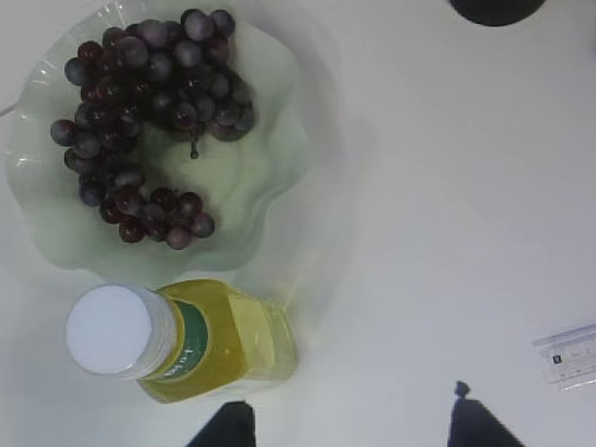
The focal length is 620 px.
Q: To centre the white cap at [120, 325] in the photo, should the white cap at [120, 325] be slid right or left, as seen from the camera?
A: right
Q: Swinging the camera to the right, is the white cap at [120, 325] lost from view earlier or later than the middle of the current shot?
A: earlier
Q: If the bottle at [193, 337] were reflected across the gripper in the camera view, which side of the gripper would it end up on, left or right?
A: right
